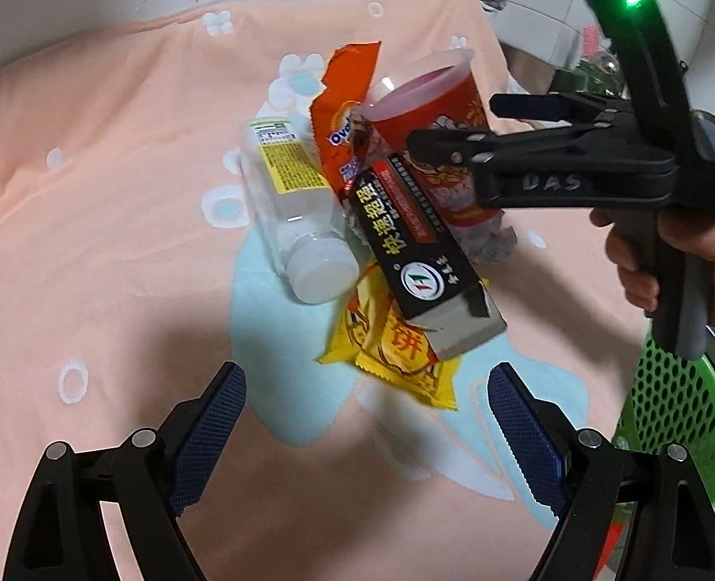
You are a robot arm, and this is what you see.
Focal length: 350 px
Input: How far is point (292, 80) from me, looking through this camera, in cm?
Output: Estimated at 36.7 cm.
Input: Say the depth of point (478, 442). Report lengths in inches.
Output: Around 6.9 in.
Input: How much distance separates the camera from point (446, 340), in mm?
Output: About 180 mm from the camera.
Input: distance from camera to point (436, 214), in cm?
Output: The depth is 18.8 cm.
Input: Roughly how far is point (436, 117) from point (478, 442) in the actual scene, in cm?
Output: Best guess: 18.7 cm.
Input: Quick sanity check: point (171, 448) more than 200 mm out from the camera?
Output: No
